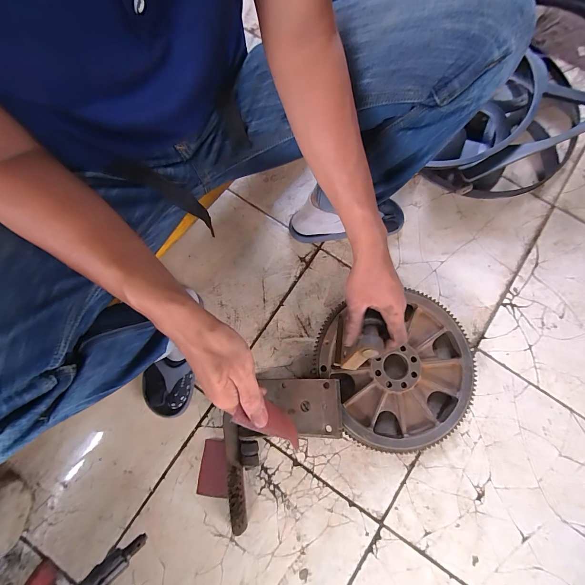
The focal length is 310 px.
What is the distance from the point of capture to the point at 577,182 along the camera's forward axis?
755 millimetres

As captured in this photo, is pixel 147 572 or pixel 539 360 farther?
pixel 539 360

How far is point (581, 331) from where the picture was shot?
68.0 centimetres

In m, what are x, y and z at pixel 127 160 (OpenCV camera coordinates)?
(-0.200, -0.160, 0.373)

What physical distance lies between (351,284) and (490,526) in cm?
60.0

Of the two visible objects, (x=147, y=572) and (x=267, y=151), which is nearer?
(x=267, y=151)

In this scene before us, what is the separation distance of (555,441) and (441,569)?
344mm

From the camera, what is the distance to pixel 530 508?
0.608 m

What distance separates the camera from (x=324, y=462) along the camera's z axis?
62.1 cm

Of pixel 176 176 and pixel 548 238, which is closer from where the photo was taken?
pixel 176 176

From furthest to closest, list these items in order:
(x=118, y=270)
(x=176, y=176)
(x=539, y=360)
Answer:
(x=539, y=360)
(x=176, y=176)
(x=118, y=270)

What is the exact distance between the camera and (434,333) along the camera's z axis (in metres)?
0.646

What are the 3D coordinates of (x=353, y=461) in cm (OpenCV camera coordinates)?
(12.2, 34.1, 61.9)

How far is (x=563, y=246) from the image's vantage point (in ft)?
2.371

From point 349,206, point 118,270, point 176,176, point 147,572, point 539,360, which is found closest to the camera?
point 118,270

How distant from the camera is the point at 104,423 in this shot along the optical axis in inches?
24.64

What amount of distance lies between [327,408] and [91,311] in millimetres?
428

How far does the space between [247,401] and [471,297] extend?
610mm

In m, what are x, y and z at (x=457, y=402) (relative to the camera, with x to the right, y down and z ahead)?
(0.325, 0.216, 0.605)

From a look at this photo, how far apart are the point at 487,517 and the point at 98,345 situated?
29.78 inches

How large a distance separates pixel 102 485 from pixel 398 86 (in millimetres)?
821

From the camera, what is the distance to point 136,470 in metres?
0.613

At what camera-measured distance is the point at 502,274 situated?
707 millimetres
